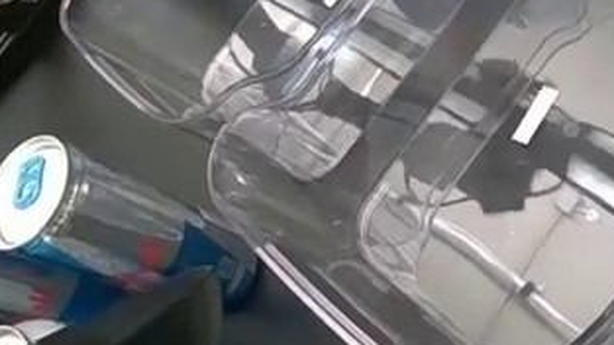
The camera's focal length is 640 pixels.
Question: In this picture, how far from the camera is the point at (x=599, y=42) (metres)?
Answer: Close to 0.317 metres.

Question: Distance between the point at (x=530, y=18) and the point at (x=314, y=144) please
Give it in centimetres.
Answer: Just about 14.8 centimetres.

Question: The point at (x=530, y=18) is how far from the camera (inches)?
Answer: Looks like 13.6 inches.

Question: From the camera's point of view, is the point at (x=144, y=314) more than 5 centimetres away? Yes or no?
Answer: yes

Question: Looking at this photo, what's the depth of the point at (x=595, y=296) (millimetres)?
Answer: About 271 millimetres.

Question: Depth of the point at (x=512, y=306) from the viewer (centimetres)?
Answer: 29.0 centimetres, roughly.

